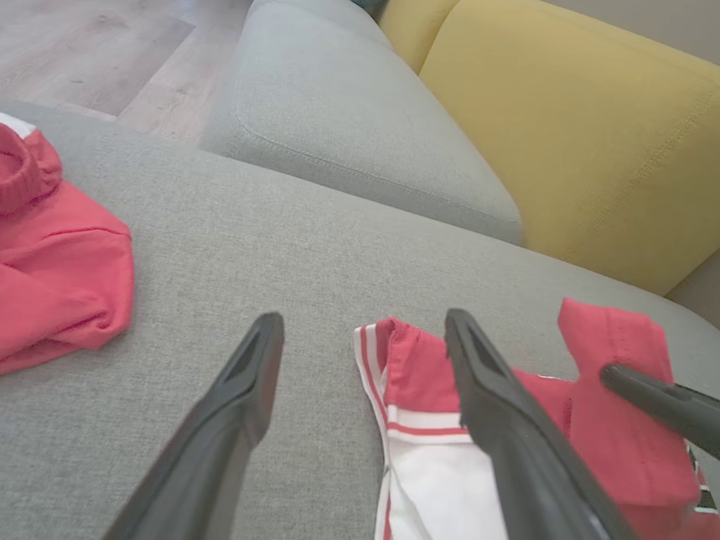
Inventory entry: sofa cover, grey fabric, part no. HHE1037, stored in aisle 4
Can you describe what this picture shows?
Dark gripper fingers reach over a grey couch with red and white garments on it, next to a yellow cushion.
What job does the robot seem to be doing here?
Handling or folding clothes
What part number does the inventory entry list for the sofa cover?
HHE1037
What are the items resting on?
They are resting on a grey fabric sofa.
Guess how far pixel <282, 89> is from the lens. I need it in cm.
The camera is 68.3 centimetres from pixel <282, 89>.
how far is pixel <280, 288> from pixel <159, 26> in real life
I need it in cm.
Estimated: 207.9 centimetres.
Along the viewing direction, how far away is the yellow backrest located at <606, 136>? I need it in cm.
The depth is 69.0 centimetres.
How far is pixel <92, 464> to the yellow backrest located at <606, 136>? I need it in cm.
~80.7 centimetres
